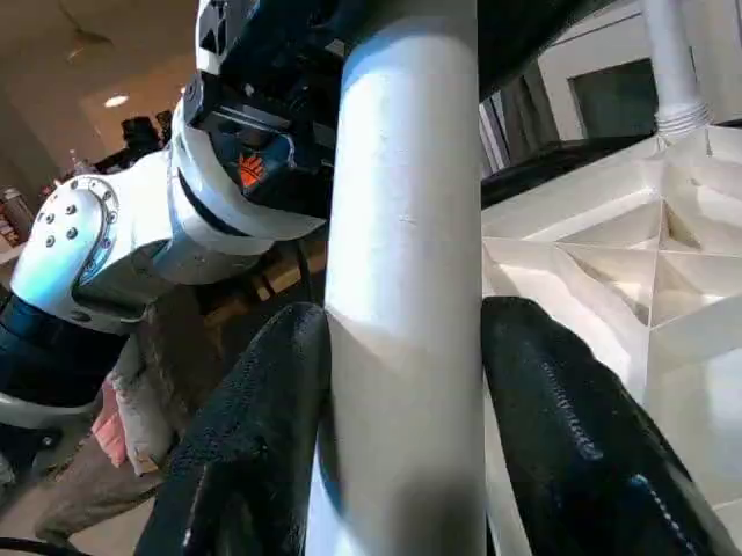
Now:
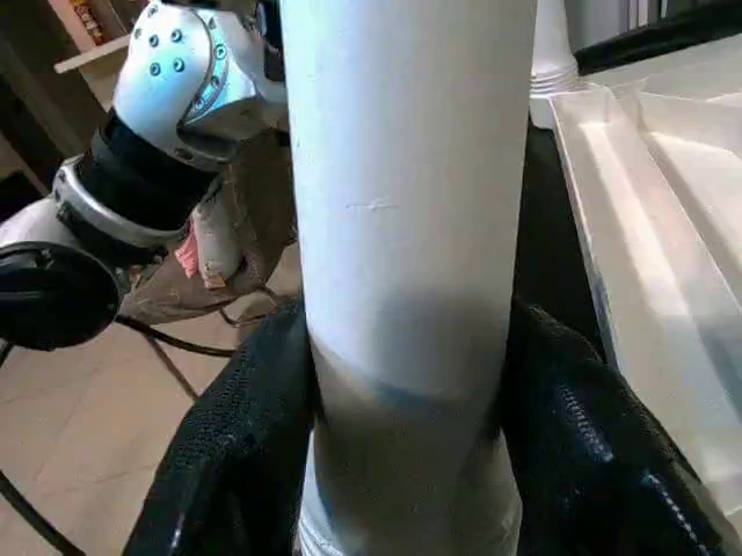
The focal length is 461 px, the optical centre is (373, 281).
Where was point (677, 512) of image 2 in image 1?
on the gripper
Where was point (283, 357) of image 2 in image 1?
on the gripper
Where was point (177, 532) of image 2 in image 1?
on the gripper
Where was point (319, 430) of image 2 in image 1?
on the gripper
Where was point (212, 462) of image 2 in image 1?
on the gripper
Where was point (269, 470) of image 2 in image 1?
on the gripper
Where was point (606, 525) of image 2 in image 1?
on the gripper
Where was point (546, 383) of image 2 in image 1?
on the gripper
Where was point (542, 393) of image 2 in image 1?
on the gripper
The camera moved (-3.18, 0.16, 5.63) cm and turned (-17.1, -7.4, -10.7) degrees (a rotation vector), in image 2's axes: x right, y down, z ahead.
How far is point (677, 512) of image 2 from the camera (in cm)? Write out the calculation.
In image 1: it moves with the camera, so can't triangulate
Depth ≈ 5.7 cm
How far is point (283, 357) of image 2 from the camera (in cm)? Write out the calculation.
In image 1: it moves with the camera, so can't triangulate
Depth ≈ 8.0 cm
